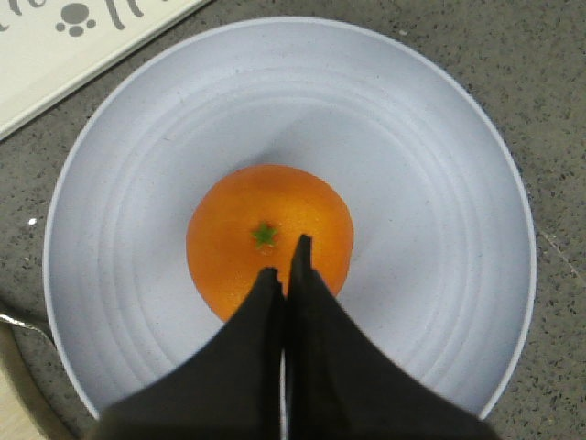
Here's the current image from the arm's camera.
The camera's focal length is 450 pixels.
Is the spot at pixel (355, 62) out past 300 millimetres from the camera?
Nope.
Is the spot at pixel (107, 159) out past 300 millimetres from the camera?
Nope.
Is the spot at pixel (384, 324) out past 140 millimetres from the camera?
Yep.
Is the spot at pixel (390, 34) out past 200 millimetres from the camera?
Yep.
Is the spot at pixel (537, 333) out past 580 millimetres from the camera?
Nope.
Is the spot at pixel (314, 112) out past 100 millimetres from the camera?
Yep.
